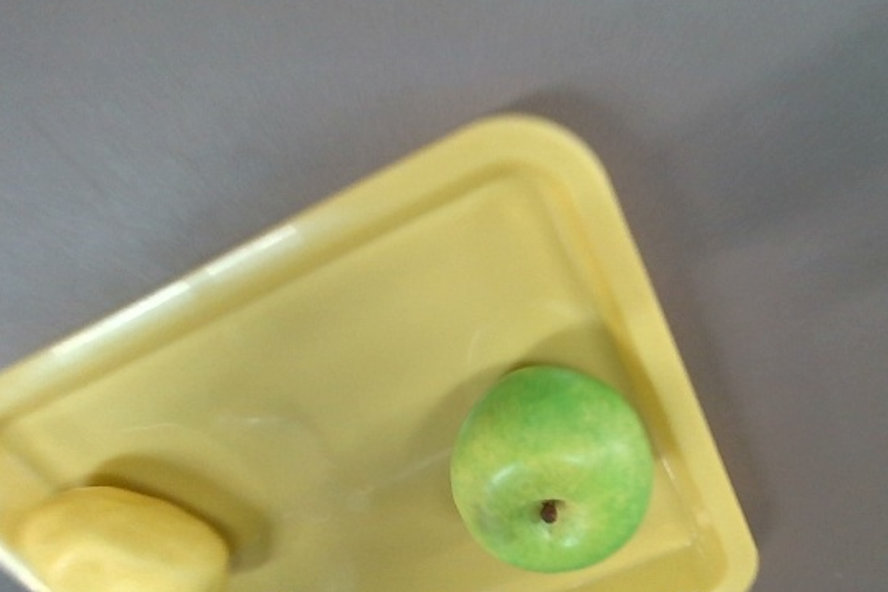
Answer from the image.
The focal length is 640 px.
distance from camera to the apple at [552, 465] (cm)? 23.1 centimetres.
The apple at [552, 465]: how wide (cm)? 7.8 centimetres.
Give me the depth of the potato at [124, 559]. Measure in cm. 28.7 centimetres.
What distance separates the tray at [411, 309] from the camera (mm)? 271 millimetres.
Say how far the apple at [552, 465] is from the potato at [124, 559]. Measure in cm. 20.7 centimetres.
